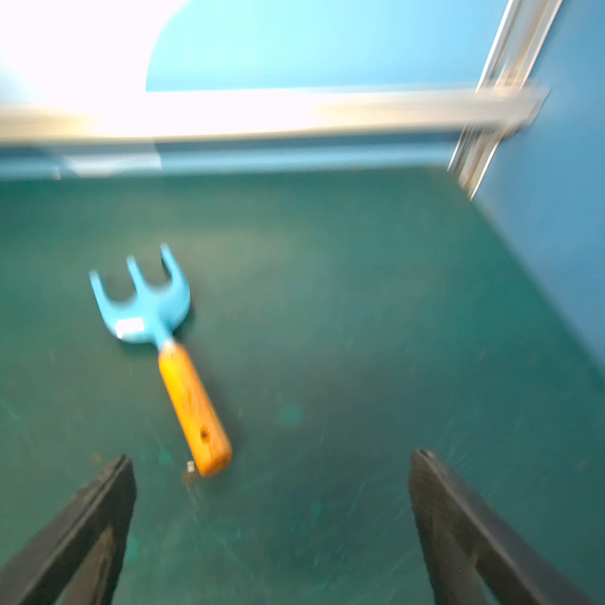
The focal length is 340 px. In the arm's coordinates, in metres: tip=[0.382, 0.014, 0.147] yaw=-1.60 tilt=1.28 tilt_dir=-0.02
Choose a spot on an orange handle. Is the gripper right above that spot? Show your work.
Orange handle: at (201, 425)
Going straight down, the gripper lands at: (268, 571)
Offset right in the picture ~ -0.043 m
Offset up in the picture ~ 0.066 m
Picture right, in the arm's axes = (cos(yaw), sin(yaw)) = (cos(-1.60), sin(-1.60)) = (-0.029, -1.000)
Picture up, in the arm's axes = (-sin(yaw), cos(yaw)) = (1.000, -0.029)
Move = offset right * picture right + offset up * picture up = -0.043 * (-0.029, -1.000) + 0.066 * (1.000, -0.029) = (0.067, 0.041) m
New position = tip + move = (0.382, 0.014) + (0.067, 0.041) = (0.449, 0.055) m
Distance to move = sqrt(0.067**2 + 0.041**2) = 0.079 m
Lined up (within 0.02 m)? 0.079 >= 0.02, so no
